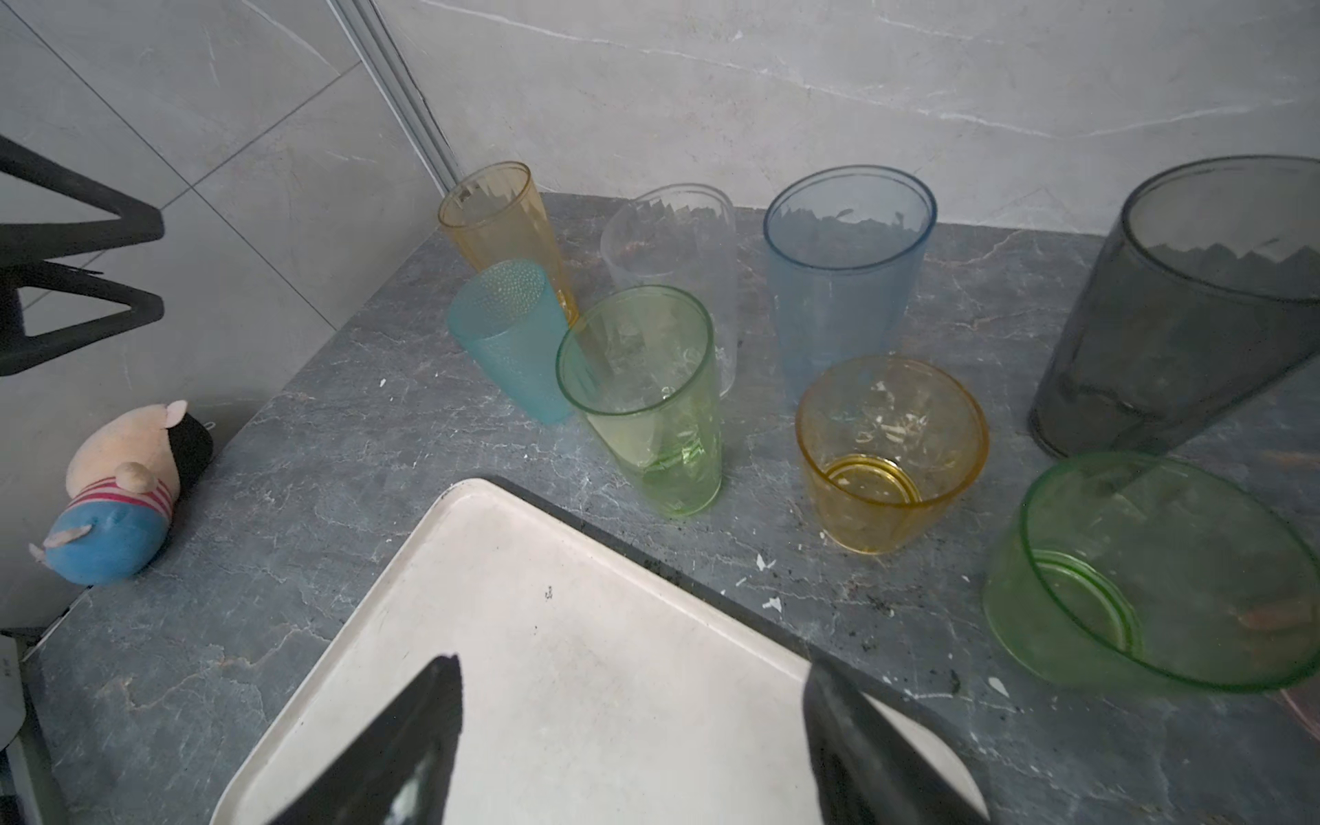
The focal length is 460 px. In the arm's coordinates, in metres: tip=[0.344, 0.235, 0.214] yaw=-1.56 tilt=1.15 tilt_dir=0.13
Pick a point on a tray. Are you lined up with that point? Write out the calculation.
Tray: pixel (634, 702)
Where the gripper would land if lowered straight down: (732, 756)
Gap right in the picture ≈ -0.054 m
Gap up in the picture ≈ 0.025 m
Picture right, in the arm's axes = (cos(yaw), sin(yaw)) = (cos(-1.56), sin(-1.56)) = (0.011, -1.000)
Picture up, in the arm's axes = (-sin(yaw), cos(yaw)) = (1.000, 0.011)
Move = gap right × picture right + gap up × picture up = -0.054 × (0.011, -1.000) + 0.025 × (1.000, 0.011) = (0.024, 0.054) m
New position = tip + move = (0.344, 0.235) + (0.024, 0.054) = (0.368, 0.289) m
Length of the move = √(0.024² + 0.054²) = 0.059 m
Lined up (within 0.02 m)? 0.059 ≥ 0.02, so no
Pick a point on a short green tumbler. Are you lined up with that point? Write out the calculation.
Short green tumbler: pixel (1152, 586)
Where the gripper would land if lowered straight down: (732, 756)
Gap right in the picture ≈ 0.213 m
Gap up in the picture ≈ 0.061 m
Picture right, in the arm's axes = (cos(yaw), sin(yaw)) = (cos(-1.56), sin(-1.56)) = (0.011, -1.000)
Picture up, in the arm's axes = (-sin(yaw), cos(yaw)) = (1.000, 0.011)
Move = gap right × picture right + gap up × picture up = 0.213 × (0.011, -1.000) + 0.061 × (1.000, 0.011) = (0.063, -0.212) m
New position = tip + move = (0.344, 0.235) + (0.063, -0.212) = (0.407, 0.023) m
Length of the move = √(0.063² + (-0.212)²) = 0.221 m
Lined up (within 0.02 m)? 0.221 ≥ 0.02, so no
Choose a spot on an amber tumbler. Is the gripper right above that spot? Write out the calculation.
Amber tumbler: pixel (506, 218)
Where the gripper would land if lowered straight down: (732, 756)
Gap right in the picture ≈ -0.121 m
Gap up in the picture ≈ 0.311 m
Picture right, in the arm's axes = (cos(yaw), sin(yaw)) = (cos(-1.56), sin(-1.56)) = (0.011, -1.000)
Picture up, in the arm's axes = (-sin(yaw), cos(yaw)) = (1.000, 0.011)
Move = gap right × picture right + gap up × picture up = -0.121 × (0.011, -1.000) + 0.311 × (1.000, 0.011) = (0.310, 0.124) m
New position = tip + move = (0.344, 0.235) + (0.310, 0.124) = (0.654, 0.359) m
Length of the move = √(0.310² + 0.124²) = 0.334 m
Lined up (within 0.02 m)? 0.334 ≥ 0.02, so no
